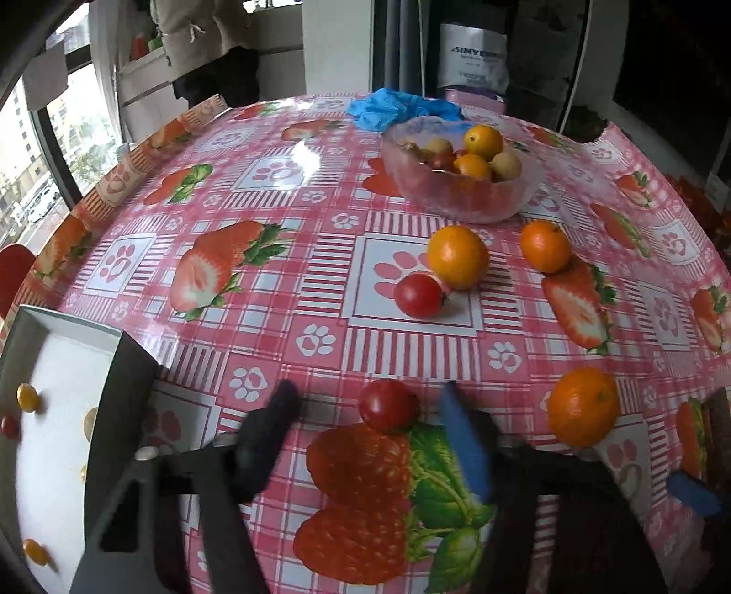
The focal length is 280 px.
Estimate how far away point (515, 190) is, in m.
0.160
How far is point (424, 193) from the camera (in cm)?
17.3
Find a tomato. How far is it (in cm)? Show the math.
Position in the image: (387, 407)
Endpoints: (369, 426), (406, 386)
Size in pixels = √((406 − 369)² + (426 − 386)²) = 54 px
Real size ≈ 2.2 cm
Depth = focal length × real size / size in pixels = 280 × 2.2 / 54 = 11.4 cm
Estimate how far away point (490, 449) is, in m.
0.072
